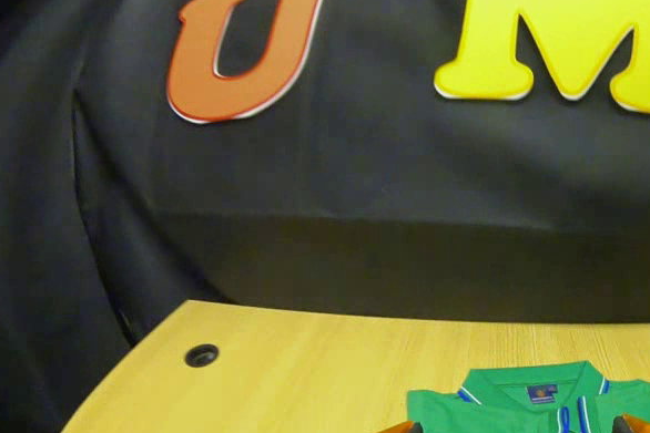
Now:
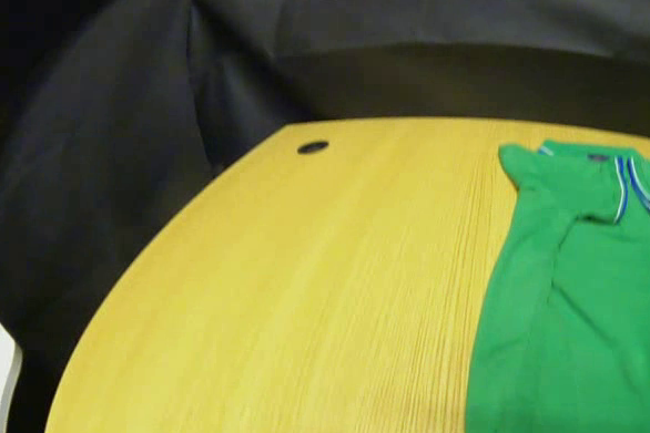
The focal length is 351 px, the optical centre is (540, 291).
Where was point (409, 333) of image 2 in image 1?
out of view
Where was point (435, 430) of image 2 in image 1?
out of view
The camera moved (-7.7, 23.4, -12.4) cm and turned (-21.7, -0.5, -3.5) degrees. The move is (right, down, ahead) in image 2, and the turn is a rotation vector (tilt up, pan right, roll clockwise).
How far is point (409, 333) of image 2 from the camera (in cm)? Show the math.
In image 1: out of view, so can't triangulate
Estimated depth ≈ 22.3 cm
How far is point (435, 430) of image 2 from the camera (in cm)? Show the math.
In image 1: out of view, so can't triangulate
Estimated depth ≈ 18.2 cm
